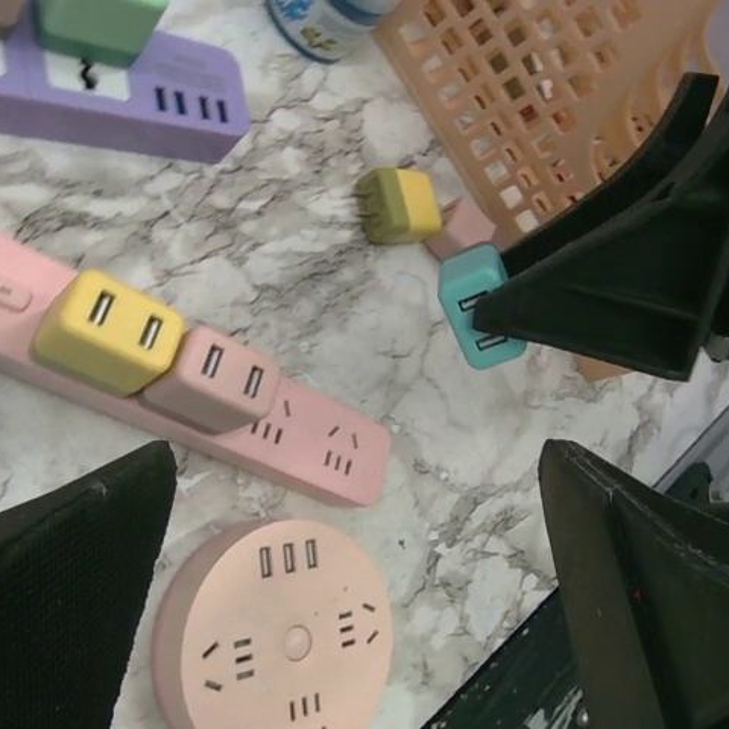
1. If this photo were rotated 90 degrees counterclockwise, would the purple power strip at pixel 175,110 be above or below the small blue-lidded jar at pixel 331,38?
below
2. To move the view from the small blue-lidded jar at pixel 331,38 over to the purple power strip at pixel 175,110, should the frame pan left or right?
left
